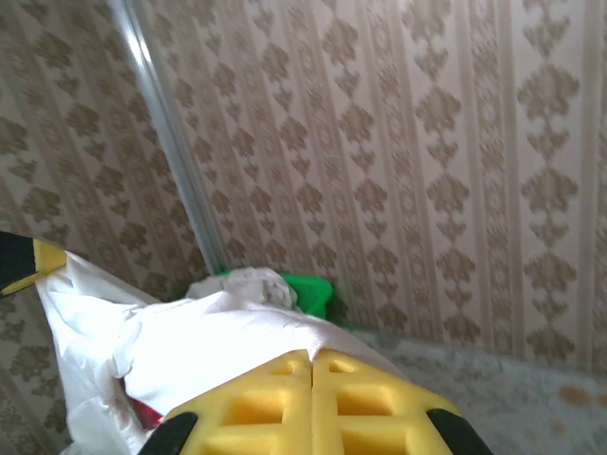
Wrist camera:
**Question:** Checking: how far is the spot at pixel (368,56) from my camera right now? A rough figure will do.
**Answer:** It's 58 cm away.

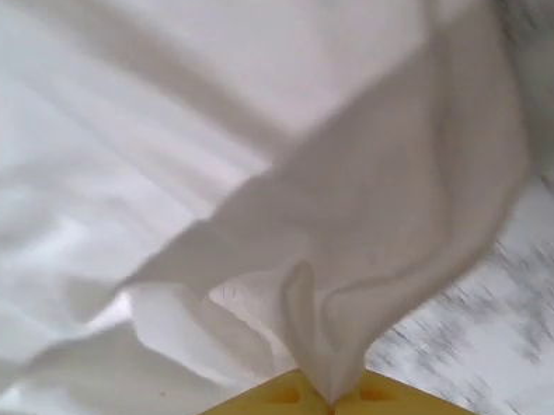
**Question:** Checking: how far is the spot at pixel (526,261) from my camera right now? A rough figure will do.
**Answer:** It's 13 cm away.

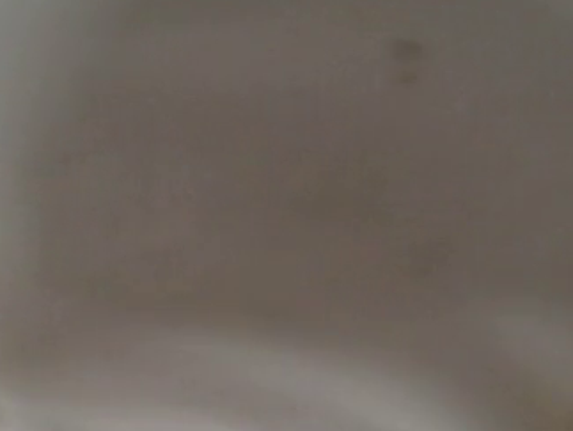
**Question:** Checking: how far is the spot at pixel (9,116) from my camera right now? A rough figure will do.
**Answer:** It's 9 cm away.

